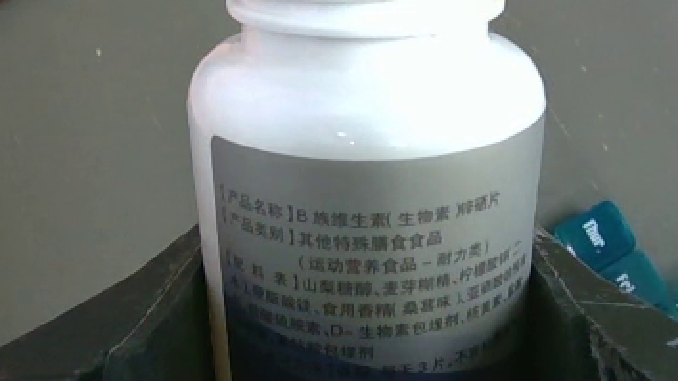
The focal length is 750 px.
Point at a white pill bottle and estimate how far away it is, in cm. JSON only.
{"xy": [364, 125], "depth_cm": 8.9}
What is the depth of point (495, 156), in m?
0.094
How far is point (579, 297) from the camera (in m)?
0.101
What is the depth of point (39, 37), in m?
0.375
